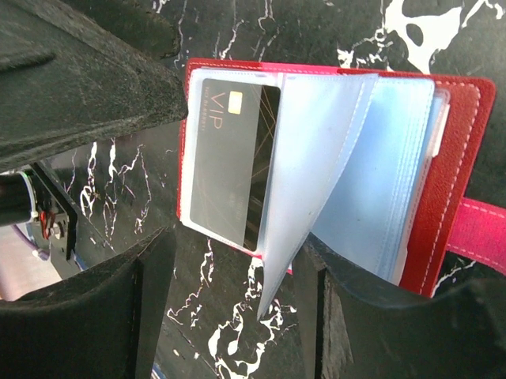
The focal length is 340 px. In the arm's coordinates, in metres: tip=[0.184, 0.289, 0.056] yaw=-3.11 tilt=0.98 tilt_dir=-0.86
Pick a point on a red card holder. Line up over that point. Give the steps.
Red card holder: pixel (470, 90)
Where the gripper would land: (272, 220)
Error right in the picture ≈ 0.078 m
Error up in the picture ≈ 0.057 m
Picture right, in the arm's axes = (cos(yaw), sin(yaw)) = (cos(-3.11), sin(-3.11)) = (-1.000, -0.032)
Picture up, in the arm's axes = (-sin(yaw), cos(yaw)) = (0.032, -1.000)
Move = error right · picture right + error up · picture up = 0.078 · (-1.000, -0.032) + 0.057 · (0.032, -1.000) = (-0.076, -0.059) m
New position = tip + move = (0.184, 0.289) + (-0.076, -0.059) = (0.108, 0.230) m
Length of the move = √((-0.076)² + (-0.059)²) = 0.096 m
Lined up before moving (within 0.02 m)? 0.096 ≥ 0.02, so no
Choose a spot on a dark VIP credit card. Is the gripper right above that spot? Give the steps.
Dark VIP credit card: pixel (239, 104)
Where the gripper would land: (272, 220)
Error right in the picture ≈ -0.024 m
Error up in the picture ≈ 0.058 m
Picture right, in the arm's axes = (cos(yaw), sin(yaw)) = (cos(-3.11), sin(-3.11)) = (-1.000, -0.032)
Picture up, in the arm's axes = (-sin(yaw), cos(yaw)) = (0.032, -1.000)
Move = error right · picture right + error up · picture up = -0.024 · (-1.000, -0.032) + 0.058 · (0.032, -1.000) = (0.026, -0.057) m
New position = tip + move = (0.184, 0.289) + (0.026, -0.057) = (0.210, 0.232) m
Length of the move = √(0.026² + (-0.057)²) = 0.063 m
Lined up (within 0.02 m)? 0.063 ≥ 0.02, so no
